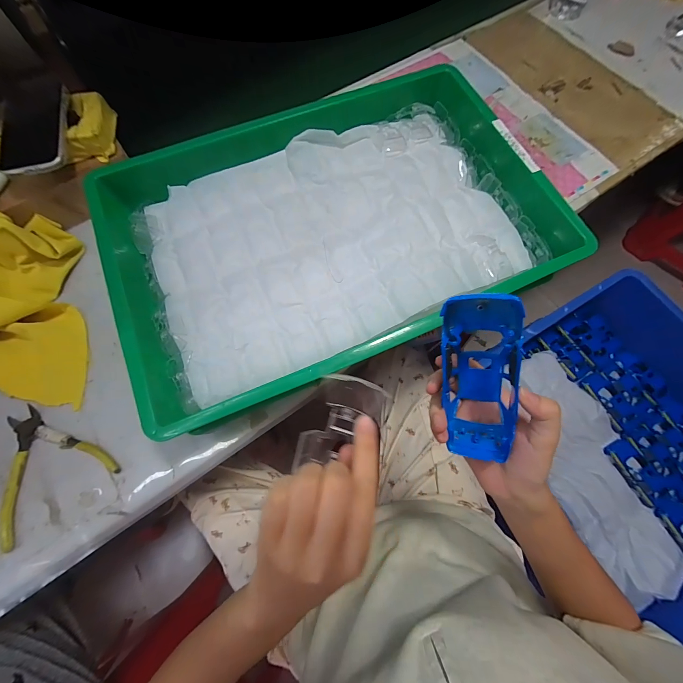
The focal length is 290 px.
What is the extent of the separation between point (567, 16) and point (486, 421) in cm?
89.3

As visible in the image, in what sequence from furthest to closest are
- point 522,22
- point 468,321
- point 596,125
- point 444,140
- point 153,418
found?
1. point 522,22
2. point 596,125
3. point 444,140
4. point 153,418
5. point 468,321

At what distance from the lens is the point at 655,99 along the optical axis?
53.2cm

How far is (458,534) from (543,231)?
42.9cm

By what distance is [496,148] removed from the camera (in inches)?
17.24

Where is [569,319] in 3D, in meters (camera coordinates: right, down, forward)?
(0.553, -0.054, 0.710)

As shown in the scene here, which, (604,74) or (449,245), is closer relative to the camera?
(449,245)

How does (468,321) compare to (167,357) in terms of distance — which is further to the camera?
(167,357)

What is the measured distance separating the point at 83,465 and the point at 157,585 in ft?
3.115

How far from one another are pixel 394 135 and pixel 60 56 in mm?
590

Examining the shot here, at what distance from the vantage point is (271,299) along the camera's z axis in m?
0.362

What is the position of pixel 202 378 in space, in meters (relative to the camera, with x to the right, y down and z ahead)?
(-0.160, 0.043, 0.335)

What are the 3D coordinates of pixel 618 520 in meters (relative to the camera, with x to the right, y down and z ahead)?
(0.567, 0.366, 0.599)

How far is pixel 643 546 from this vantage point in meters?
0.572

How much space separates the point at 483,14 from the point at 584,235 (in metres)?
0.648

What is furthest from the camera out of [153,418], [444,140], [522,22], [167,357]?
[522,22]

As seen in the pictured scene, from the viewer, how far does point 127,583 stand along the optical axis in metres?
0.901

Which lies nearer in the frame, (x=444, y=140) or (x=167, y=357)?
(x=167, y=357)

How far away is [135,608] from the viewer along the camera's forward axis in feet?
2.993

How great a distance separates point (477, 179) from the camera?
0.454m

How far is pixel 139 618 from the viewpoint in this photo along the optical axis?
91.4 centimetres

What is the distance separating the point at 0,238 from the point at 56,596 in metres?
0.557

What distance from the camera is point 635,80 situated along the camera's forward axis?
0.551 metres
